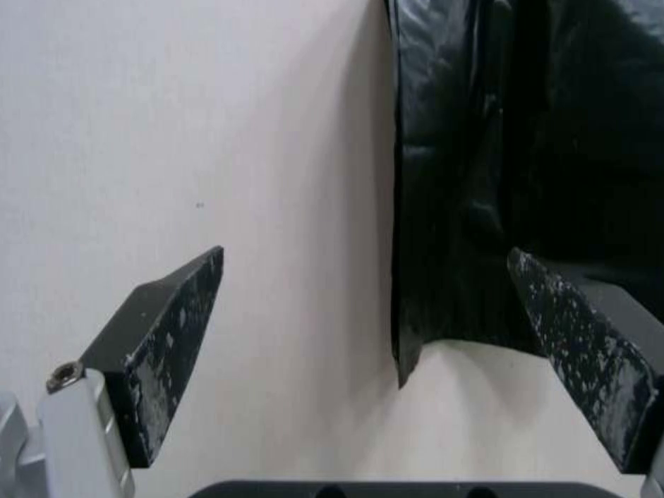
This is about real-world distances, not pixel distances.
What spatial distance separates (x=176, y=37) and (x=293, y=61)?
11.7 cm

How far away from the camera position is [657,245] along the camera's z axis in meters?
0.29

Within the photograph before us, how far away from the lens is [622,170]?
0.29m

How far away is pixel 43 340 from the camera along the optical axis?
0.38 meters

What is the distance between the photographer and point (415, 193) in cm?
29.1

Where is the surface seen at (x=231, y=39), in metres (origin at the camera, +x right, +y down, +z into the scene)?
(-0.101, -0.157, 0.344)

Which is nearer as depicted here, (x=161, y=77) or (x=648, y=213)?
(x=648, y=213)

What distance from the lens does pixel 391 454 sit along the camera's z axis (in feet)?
1.39

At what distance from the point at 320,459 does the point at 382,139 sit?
0.959 feet

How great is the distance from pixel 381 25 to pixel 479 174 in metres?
0.15

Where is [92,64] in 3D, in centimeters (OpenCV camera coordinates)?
(-23.8, -13.8, 34.1)

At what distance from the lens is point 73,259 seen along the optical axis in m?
0.37

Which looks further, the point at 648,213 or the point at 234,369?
the point at 234,369

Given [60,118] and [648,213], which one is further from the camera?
[60,118]

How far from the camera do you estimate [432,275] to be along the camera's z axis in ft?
1.08

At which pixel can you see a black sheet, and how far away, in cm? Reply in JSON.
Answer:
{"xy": [525, 171], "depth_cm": 33.3}

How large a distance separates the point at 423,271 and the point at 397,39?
0.487ft

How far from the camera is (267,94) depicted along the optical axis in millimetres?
352
